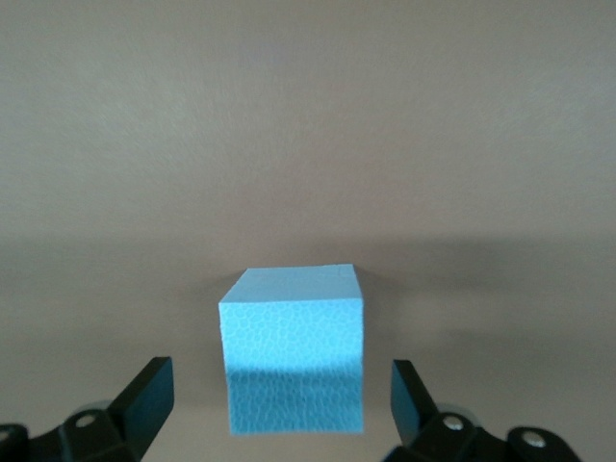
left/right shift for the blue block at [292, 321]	0.003 meters to the right
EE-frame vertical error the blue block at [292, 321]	0.026 meters up
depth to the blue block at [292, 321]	0.147 meters
